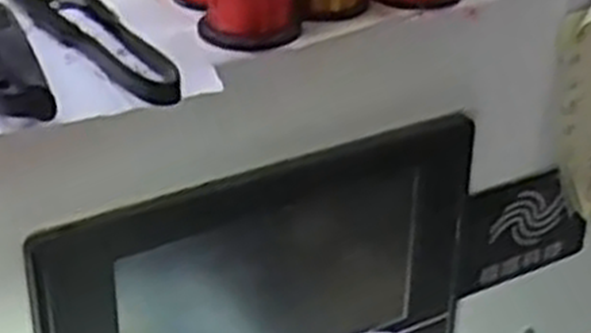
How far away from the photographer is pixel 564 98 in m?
0.33

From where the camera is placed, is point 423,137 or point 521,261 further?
point 521,261

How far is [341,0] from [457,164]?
64 millimetres

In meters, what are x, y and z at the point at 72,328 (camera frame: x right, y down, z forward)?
(-0.057, 0.041, 0.257)

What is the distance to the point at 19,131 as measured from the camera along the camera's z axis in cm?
22.5

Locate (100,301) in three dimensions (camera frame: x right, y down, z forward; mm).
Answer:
(-50, 34, 260)

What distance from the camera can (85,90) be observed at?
239mm

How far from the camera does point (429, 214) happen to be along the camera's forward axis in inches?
12.24

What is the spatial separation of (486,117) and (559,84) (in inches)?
1.05

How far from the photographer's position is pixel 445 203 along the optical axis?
0.31 m

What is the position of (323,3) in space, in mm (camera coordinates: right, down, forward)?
(8, -45, 282)

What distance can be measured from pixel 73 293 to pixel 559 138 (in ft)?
0.54

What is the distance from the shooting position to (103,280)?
10.16 inches

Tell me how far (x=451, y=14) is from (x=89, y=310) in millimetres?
129

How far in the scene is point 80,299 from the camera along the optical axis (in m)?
0.26

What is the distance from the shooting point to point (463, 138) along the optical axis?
30.7 centimetres

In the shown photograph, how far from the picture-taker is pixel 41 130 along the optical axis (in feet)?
0.75

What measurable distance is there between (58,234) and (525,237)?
0.17 metres

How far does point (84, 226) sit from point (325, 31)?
0.08 m
